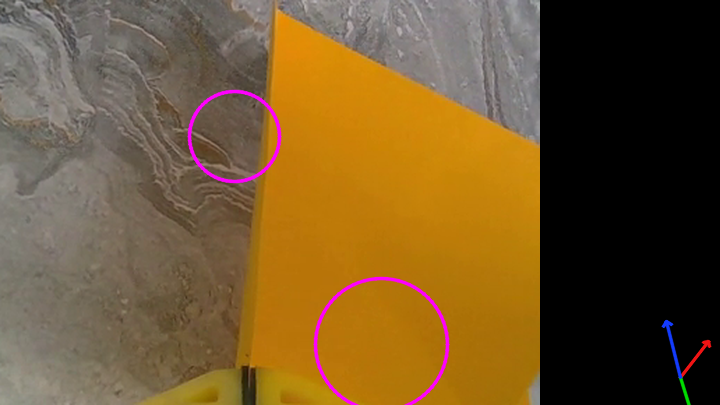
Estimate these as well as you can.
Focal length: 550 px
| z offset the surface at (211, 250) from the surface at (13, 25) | 2.9 cm |
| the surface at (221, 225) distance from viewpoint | 13.7 cm |
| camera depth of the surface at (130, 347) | 12.4 cm |
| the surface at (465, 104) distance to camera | 19.2 cm |
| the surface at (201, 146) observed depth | 13.3 cm |
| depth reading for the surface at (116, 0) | 11.9 cm |
